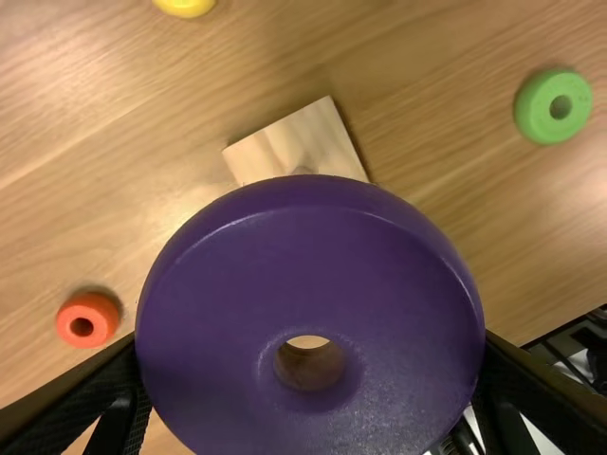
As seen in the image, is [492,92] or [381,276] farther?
[492,92]

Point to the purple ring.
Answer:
[313, 238]

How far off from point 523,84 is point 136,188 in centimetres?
30.2

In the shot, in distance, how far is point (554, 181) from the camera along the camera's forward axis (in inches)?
12.01

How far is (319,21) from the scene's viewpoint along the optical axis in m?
0.25

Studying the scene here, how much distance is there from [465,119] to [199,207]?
0.701ft

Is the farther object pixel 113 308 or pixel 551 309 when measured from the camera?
pixel 551 309

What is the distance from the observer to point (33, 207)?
0.884 ft

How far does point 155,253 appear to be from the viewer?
28.9cm

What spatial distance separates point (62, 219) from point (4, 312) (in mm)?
94

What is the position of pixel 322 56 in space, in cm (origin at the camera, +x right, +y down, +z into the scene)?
(1.1, -11.9, 26.0)

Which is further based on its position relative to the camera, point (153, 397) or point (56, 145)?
point (56, 145)

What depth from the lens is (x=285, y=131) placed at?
9.94 inches

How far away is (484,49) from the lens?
0.27 metres

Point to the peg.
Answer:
(302,171)

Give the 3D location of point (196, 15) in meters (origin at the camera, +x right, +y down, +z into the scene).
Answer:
(-0.071, -0.136, 0.237)

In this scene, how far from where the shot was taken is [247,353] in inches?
2.93

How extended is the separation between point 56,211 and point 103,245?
0.04 metres

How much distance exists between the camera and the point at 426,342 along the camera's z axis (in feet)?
0.25
